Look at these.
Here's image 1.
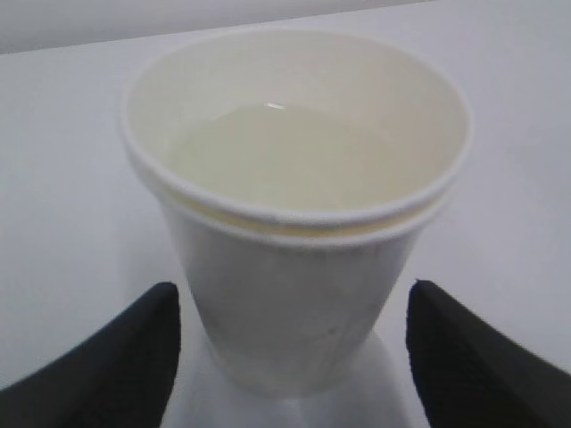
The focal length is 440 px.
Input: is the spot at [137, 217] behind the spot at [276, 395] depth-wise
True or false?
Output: True
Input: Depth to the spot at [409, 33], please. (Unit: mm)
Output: 351 mm
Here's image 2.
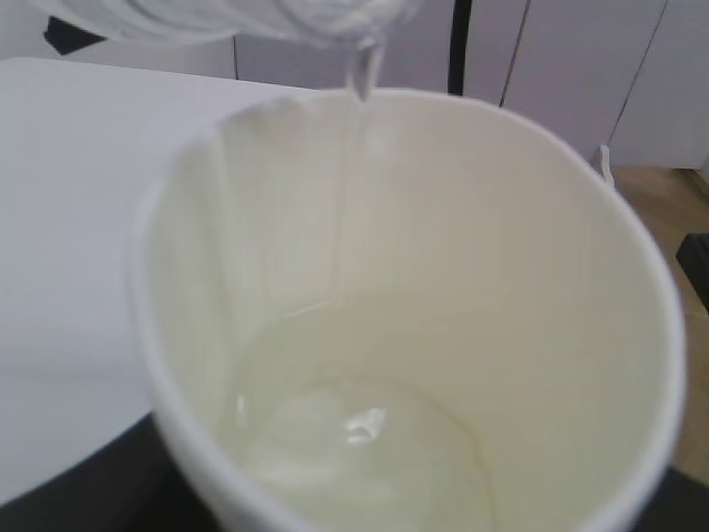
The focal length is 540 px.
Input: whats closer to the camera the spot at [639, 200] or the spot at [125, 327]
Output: The spot at [125, 327]
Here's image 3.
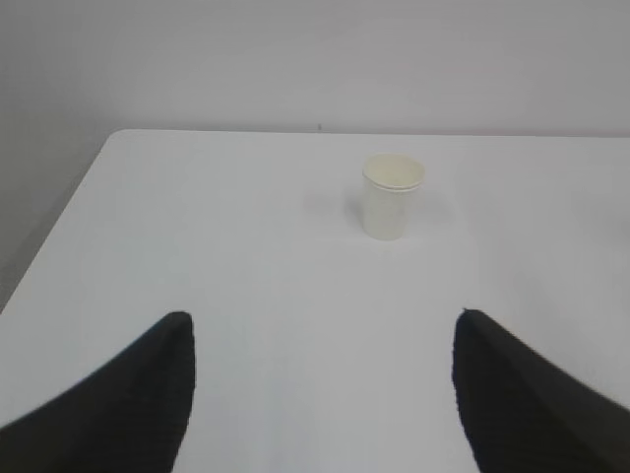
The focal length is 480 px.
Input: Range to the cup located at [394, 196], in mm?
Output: 539 mm
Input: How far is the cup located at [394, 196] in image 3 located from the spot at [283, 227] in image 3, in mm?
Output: 144 mm
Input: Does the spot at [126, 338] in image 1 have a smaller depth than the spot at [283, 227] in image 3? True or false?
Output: True
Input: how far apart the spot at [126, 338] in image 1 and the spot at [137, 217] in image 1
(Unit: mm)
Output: 110 mm
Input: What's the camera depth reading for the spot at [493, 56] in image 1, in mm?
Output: 322 mm
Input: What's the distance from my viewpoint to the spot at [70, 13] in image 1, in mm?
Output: 312 mm
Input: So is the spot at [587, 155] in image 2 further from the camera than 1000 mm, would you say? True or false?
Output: True
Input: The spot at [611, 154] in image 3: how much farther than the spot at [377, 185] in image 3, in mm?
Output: 220 mm
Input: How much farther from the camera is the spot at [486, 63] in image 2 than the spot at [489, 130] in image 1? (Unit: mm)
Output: 1370 mm
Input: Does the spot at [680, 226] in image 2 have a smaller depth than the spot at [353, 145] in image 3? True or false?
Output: False
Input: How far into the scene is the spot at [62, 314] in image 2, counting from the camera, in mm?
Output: 359 mm
